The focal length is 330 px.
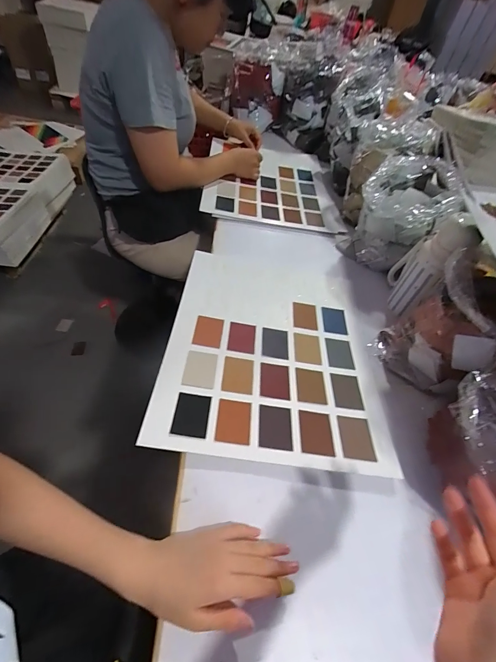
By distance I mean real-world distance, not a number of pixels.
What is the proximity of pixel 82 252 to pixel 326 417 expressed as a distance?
1.67 metres

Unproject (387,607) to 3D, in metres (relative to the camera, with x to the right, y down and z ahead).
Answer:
(0.152, 0.301, 0.355)

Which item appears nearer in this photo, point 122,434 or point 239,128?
point 239,128

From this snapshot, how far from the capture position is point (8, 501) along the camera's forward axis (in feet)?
1.02

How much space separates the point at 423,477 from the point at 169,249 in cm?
77.0

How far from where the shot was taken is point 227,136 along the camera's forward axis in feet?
3.65

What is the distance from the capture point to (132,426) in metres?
1.30

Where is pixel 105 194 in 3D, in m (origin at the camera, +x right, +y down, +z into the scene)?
(-0.380, -0.364, 0.866)

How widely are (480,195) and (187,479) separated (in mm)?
1360

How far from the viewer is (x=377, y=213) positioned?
68.5cm

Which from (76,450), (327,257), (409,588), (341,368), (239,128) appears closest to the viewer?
(409,588)

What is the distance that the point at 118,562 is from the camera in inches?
12.62

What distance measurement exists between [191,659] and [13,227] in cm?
165.1

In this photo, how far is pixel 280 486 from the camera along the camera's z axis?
417 millimetres

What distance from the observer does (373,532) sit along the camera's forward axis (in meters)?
0.41

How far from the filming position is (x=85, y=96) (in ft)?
2.31

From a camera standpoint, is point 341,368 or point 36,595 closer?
point 36,595

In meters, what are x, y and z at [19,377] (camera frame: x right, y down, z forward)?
(-0.846, 0.174, 1.206)

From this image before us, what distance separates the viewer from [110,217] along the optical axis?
92.0 centimetres

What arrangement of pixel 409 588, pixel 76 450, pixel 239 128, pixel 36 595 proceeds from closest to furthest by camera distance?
pixel 36 595 < pixel 409 588 < pixel 239 128 < pixel 76 450

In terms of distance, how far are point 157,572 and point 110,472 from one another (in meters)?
1.06

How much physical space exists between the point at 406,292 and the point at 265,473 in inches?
18.08

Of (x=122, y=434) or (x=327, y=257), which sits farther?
(x=122, y=434)
